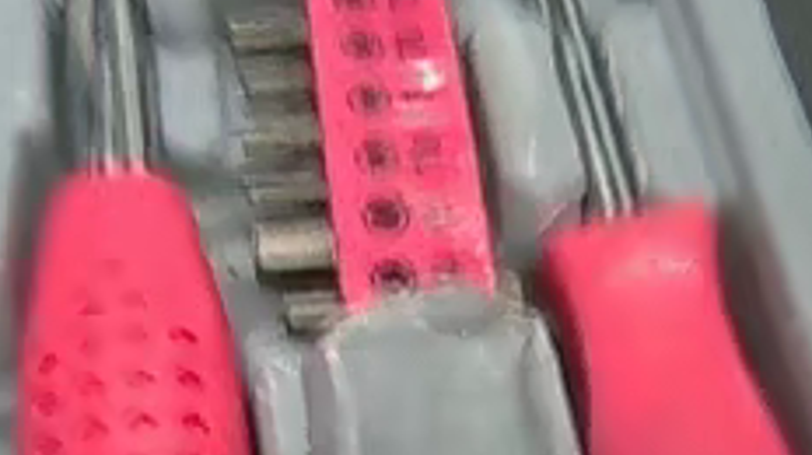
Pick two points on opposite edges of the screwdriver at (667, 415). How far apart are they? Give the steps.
Physical size: about 1.7 cm
Opposite edges: (586, 444), (758, 384)
Size in the image = sqrt((758 - 586)^2 + (444 - 384)^2) = 182 px
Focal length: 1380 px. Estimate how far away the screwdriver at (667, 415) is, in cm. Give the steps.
Depth = focal length * physical size / size in the image = 1380 * 1.7 / 182 = 12.9 cm
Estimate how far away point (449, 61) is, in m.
0.153
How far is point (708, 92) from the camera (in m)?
0.153
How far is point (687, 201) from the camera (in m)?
0.145
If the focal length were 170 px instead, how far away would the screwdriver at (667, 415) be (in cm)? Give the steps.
Depth = focal length * physical size / size in the image = 170 * 1.7 / 182 = 1.6 cm
